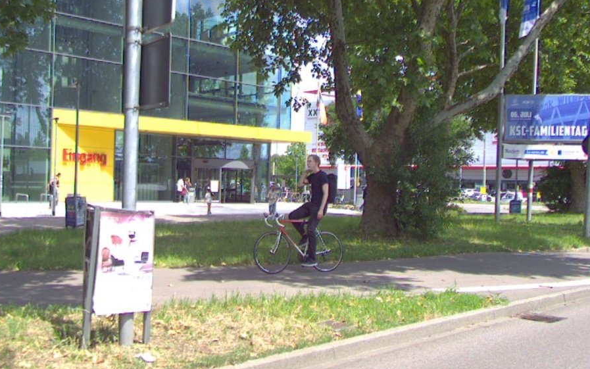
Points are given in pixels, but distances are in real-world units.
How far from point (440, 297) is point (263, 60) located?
11.0m

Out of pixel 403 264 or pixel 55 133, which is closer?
pixel 403 264

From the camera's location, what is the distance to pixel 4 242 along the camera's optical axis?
1520cm

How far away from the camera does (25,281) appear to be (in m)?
9.31

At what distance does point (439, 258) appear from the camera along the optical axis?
13057mm

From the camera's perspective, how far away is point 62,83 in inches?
2030

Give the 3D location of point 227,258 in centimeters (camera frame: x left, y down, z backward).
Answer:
(124, 130, -1194)

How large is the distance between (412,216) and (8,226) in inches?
536

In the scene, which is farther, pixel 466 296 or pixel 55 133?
pixel 55 133

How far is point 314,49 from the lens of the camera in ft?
60.9

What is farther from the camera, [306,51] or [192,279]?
[306,51]

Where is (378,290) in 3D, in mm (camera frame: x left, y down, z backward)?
(-1052, 1326, -8824)

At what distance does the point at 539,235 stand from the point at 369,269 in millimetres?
8766

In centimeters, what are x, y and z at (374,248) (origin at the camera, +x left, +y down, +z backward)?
(-156, 125, -1368)

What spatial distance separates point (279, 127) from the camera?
45872 millimetres

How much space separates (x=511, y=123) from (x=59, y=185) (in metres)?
23.4

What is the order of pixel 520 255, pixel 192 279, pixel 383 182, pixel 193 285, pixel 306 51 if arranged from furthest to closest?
pixel 306 51
pixel 383 182
pixel 520 255
pixel 192 279
pixel 193 285

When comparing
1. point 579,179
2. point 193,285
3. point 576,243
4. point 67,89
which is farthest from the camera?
point 67,89

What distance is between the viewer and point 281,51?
56.0ft

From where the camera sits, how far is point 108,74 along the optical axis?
5034 centimetres

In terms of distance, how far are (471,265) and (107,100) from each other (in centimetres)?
4354

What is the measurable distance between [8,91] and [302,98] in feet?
133

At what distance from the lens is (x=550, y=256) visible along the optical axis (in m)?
14.2
